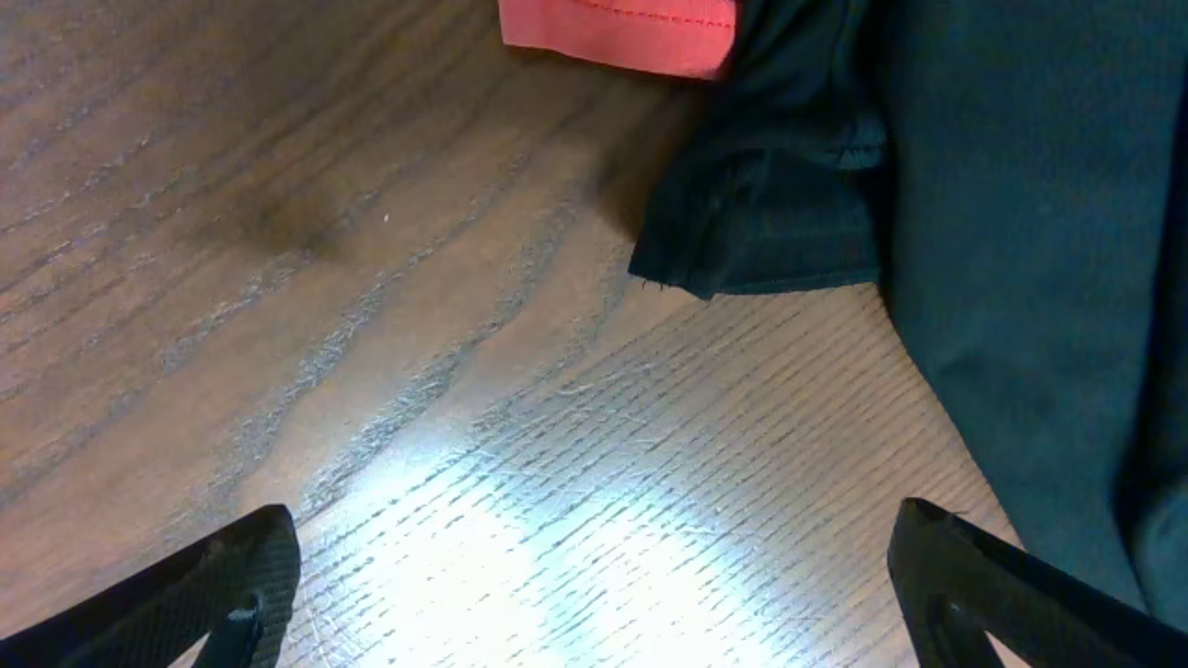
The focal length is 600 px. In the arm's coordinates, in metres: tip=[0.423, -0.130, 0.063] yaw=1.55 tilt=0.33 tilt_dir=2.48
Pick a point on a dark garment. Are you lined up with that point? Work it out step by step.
Dark garment: pixel (1033, 205)
Going straight down, the gripper lands at: (535, 411)
Gap right in the picture ≈ 0.128 m
Gap up in the picture ≈ 0.057 m
Picture right, in the arm's axes = (cos(yaw), sin(yaw)) = (cos(1.55), sin(1.55)) = (0.021, 1.000)
Picture up, in the arm's axes = (-sin(yaw), cos(yaw)) = (-1.000, 0.021)
Move = gap right · picture right + gap up · picture up = 0.128 · (0.021, 1.000) + 0.057 · (-1.000, 0.021) = (-0.054, 0.129) m
New position = tip + move = (0.423, -0.130) + (-0.054, 0.129) = (0.369, -0.001) m
Length of the move = √((-0.054)² + 0.129²) = 0.140 m
Lined up (within 0.02 m)? 0.140 ≥ 0.02, so no
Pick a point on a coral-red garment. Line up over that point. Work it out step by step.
Coral-red garment: pixel (654, 36)
Going straight down, the gripper lands at: (535, 411)
Gap right in the picture ≈ 0.026 m
Gap up in the picture ≈ 0.095 m
Picture right, in the arm's axes = (cos(yaw), sin(yaw)) = (cos(1.55), sin(1.55)) = (0.021, 1.000)
Picture up, in the arm's axes = (-sin(yaw), cos(yaw)) = (-1.000, 0.021)
Move = gap right · picture right + gap up · picture up = 0.026 · (0.021, 1.000) + 0.095 · (-1.000, 0.021) = (-0.094, 0.028) m
New position = tip + move = (0.423, -0.130) + (-0.094, 0.028) = (0.329, -0.102) m
Length of the move = √((-0.094)² + 0.028²) = 0.098 m
Already lined up (within 0.02 m)? 0.098 ≥ 0.02, so no
